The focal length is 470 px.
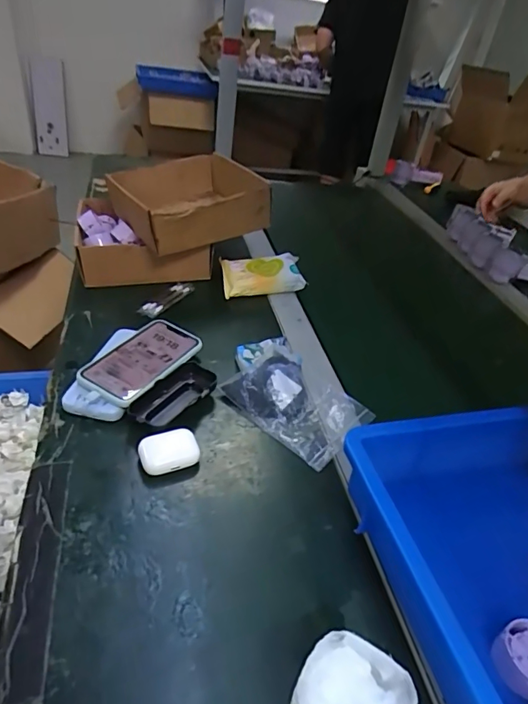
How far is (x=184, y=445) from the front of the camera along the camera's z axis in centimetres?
48.8

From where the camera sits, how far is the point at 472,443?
0.491 meters

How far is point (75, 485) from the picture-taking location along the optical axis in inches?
17.98

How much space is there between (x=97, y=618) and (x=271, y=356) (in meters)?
0.348

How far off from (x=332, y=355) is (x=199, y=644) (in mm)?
1331

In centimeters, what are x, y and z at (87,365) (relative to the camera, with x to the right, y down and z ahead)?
(-20.4, 1.5, 54.5)

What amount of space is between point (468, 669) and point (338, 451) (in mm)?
224

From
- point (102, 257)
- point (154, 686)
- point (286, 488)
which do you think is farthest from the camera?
point (102, 257)

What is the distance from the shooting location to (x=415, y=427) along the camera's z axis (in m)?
0.463

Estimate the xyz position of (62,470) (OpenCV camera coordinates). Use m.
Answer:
(-0.201, 0.117, 0.469)

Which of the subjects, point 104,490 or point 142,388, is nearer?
point 104,490

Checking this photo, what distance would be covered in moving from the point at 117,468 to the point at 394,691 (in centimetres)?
30.7

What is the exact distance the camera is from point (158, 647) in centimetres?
35.2

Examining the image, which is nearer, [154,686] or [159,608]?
[154,686]

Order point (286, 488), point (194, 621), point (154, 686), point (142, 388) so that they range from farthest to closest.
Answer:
1. point (142, 388)
2. point (286, 488)
3. point (194, 621)
4. point (154, 686)

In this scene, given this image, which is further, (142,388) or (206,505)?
(142,388)

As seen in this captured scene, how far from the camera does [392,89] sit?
4.289 feet

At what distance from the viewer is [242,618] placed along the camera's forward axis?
37.3 centimetres

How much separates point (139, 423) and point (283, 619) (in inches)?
9.25

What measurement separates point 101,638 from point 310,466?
9.75 inches

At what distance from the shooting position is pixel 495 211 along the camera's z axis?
1246 millimetres

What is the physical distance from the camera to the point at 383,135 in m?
1.386

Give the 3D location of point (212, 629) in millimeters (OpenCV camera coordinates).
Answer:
(-40, 215, 366)
